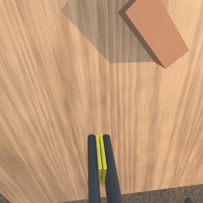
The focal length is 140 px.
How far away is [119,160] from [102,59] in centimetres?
20.0

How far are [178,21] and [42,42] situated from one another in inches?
5.83

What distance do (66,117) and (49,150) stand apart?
0.266 feet

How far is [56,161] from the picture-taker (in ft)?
0.840

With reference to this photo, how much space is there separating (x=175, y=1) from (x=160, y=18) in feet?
0.129

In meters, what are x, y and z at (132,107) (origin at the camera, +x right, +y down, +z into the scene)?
(0.045, 0.008, 0.210)

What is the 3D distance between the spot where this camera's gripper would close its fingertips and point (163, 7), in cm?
12.7

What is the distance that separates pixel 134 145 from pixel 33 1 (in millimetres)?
250

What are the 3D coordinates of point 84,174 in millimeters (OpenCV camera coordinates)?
(-36, 154, 289)

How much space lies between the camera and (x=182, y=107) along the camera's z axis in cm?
22.2

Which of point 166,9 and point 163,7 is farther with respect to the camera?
point 166,9

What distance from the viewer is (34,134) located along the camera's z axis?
215mm

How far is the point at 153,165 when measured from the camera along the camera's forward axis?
0.298 m

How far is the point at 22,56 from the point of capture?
0.151 metres

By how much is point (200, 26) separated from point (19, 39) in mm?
197

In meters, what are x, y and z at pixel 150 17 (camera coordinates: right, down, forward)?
(0.042, -0.073, 0.126)

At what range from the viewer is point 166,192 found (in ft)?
7.329

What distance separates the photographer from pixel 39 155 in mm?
242

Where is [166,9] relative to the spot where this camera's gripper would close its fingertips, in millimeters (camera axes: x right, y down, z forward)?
(69, -128, 36)

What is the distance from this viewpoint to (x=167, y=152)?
0.280 meters

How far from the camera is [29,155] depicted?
0.785 ft
